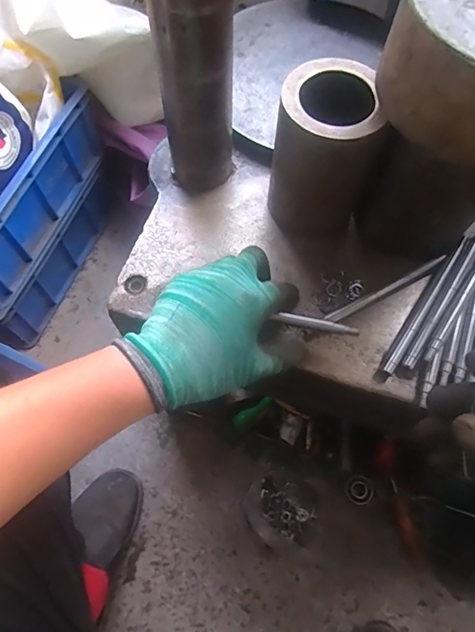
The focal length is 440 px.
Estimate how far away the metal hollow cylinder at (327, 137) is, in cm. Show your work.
Edges: (340, 58), (317, 236)
Physical size ≈ 16.6 cm
Size in pixels = √((340 - 317)² + (236 - 58)²) = 179 px
Depth = focal length · physical size / size in pixels = 440 · 16.6 / 179 = 40.8 cm
